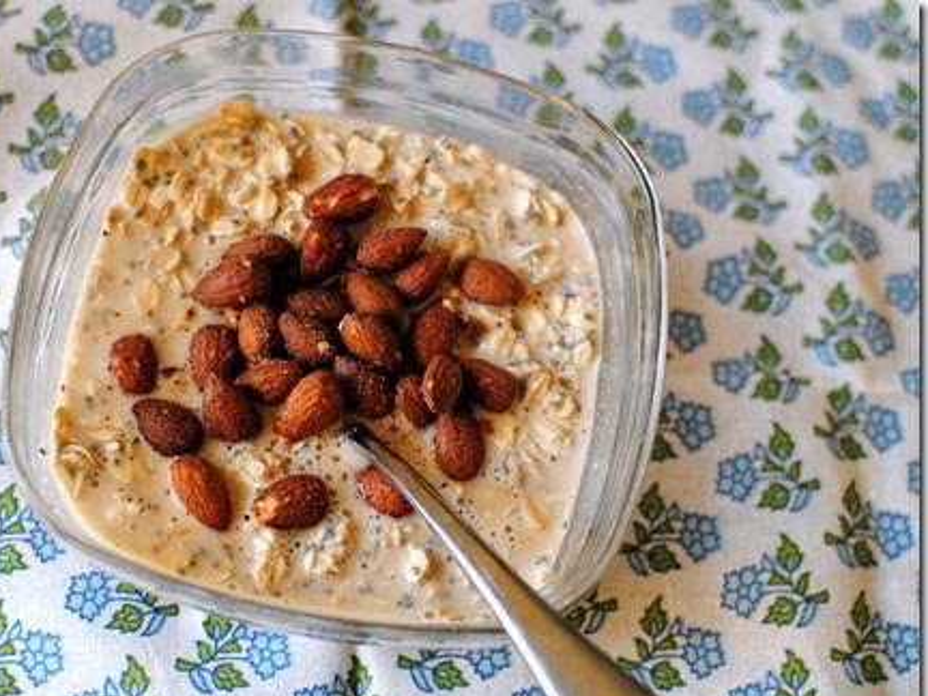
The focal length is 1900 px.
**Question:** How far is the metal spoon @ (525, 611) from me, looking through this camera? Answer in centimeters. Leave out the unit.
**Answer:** 42.3

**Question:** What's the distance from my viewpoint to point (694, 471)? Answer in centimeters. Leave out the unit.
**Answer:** 53.4

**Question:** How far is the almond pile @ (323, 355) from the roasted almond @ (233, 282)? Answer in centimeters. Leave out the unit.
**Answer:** 3.1

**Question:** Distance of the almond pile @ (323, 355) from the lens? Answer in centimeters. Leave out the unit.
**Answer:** 49.1

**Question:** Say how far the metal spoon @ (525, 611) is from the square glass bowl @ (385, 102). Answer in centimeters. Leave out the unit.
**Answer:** 17.9

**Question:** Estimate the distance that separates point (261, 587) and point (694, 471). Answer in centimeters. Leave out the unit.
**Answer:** 13.2

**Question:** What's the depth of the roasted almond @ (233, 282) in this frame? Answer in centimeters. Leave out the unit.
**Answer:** 49.8

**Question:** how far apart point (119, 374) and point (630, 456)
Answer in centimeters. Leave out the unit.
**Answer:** 13.6

